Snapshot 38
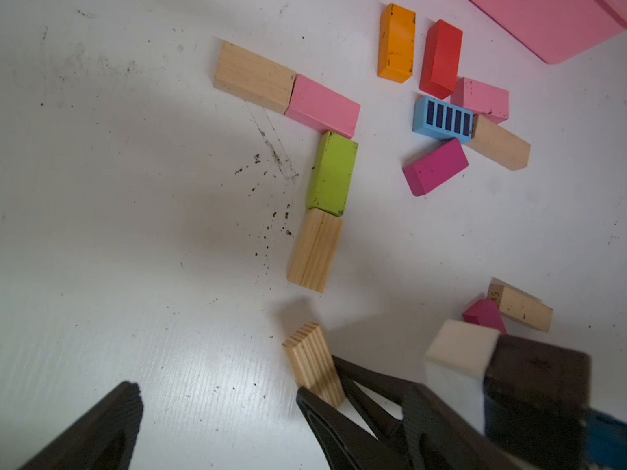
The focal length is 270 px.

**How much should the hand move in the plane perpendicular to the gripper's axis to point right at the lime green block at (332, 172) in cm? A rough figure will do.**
right 5 cm / up 4 cm

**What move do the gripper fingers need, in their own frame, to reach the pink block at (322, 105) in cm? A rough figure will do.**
right 4 cm / up 8 cm / forward 18 cm

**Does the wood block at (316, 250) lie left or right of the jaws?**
right

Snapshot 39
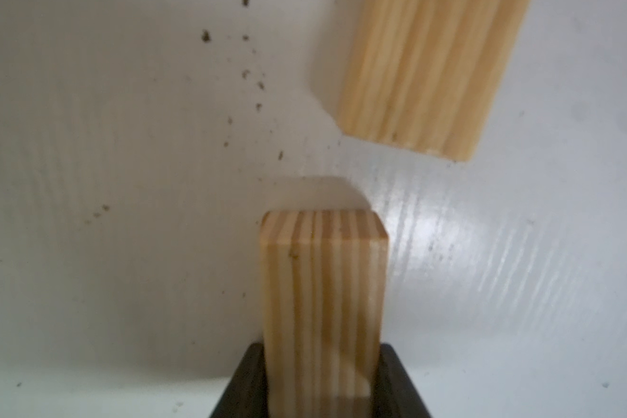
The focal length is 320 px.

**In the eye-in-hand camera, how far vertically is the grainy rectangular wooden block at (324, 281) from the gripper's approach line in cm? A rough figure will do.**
up 4 cm

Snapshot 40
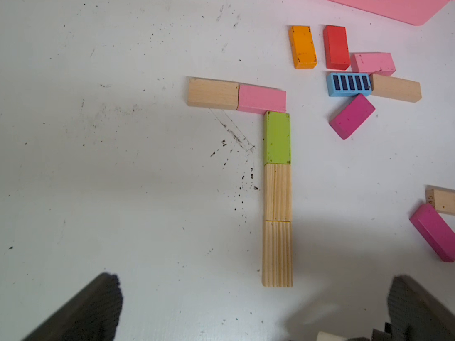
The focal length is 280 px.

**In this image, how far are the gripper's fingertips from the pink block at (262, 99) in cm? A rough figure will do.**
26 cm

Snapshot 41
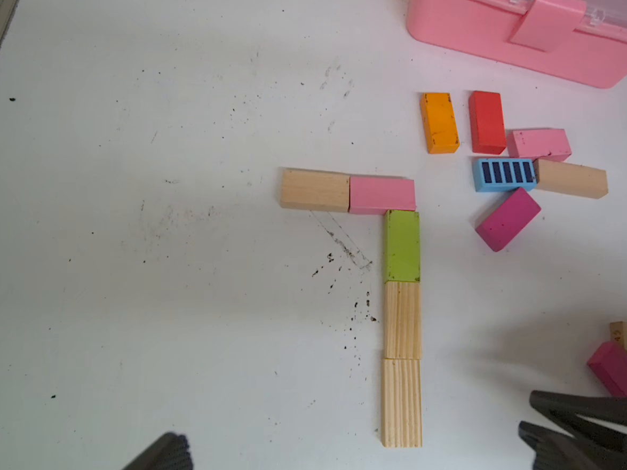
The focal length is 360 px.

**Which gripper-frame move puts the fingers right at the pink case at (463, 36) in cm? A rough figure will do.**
right 10 cm / up 11 cm / forward 36 cm

